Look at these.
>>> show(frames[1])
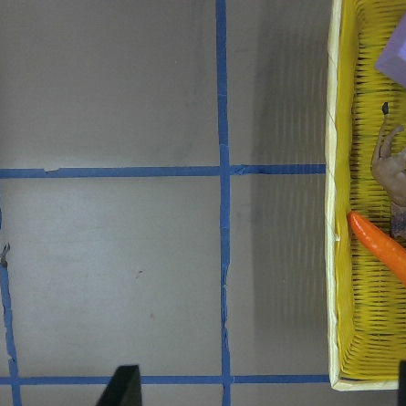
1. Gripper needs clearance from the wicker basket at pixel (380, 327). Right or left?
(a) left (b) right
a
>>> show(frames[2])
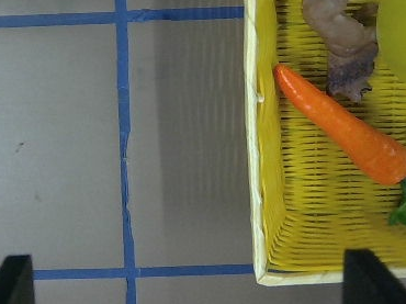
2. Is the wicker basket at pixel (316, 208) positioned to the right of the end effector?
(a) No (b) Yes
b
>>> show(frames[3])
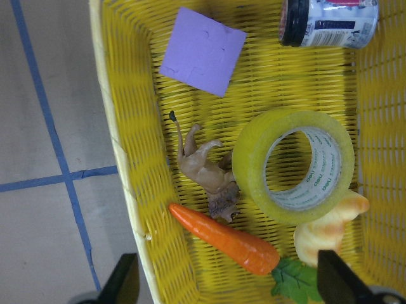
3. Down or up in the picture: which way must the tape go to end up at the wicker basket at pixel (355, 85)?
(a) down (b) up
b
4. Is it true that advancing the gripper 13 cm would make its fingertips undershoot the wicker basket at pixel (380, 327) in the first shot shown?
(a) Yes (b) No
a
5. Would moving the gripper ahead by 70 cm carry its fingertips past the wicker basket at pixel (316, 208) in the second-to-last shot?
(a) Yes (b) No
a
